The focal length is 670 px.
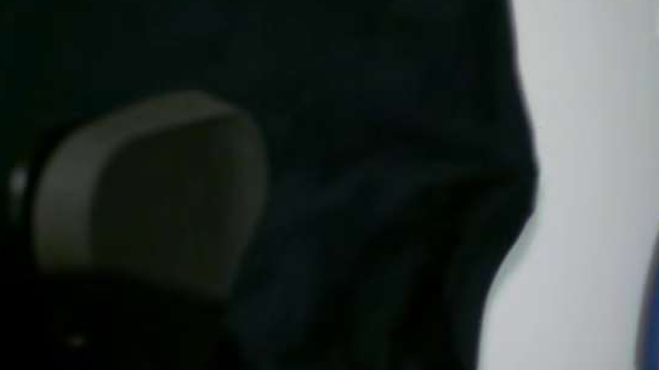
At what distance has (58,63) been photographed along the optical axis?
0.238 meters

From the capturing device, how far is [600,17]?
369 millimetres

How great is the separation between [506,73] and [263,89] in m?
0.123

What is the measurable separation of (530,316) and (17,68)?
227mm

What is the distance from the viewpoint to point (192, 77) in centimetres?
25.7

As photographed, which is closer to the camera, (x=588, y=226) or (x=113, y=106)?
(x=113, y=106)

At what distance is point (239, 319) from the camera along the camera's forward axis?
246 millimetres

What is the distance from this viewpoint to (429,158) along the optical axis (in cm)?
29.4

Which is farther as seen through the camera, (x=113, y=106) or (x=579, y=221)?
(x=579, y=221)

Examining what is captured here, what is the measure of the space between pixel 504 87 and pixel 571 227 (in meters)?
0.082

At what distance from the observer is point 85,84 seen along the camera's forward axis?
9.47 inches

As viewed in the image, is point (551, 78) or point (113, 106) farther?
point (551, 78)

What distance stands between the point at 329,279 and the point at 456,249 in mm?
61

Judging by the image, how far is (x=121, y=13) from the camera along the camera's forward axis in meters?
0.251

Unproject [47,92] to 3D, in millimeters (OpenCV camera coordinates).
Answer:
(-85, -28, 235)

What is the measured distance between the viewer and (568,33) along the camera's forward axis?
354mm

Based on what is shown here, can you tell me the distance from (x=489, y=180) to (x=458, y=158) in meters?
0.019

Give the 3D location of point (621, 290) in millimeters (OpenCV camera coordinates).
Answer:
(160, 58, 340)

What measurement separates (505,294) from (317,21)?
148 millimetres

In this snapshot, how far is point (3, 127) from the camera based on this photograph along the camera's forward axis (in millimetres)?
227

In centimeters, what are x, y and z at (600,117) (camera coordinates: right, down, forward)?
(15.2, -3.9, 35.5)
